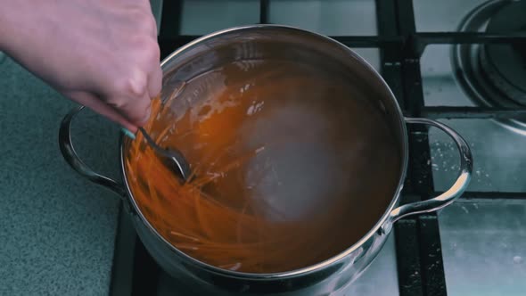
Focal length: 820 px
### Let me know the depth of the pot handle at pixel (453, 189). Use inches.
approx. 27.0 in

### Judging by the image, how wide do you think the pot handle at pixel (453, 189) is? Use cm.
approx. 7.5 cm

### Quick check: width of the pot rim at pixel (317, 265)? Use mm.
approx. 207 mm

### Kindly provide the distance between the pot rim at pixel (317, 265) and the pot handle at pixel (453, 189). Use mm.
approx. 145 mm

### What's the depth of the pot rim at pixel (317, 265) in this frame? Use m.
approx. 0.618 m

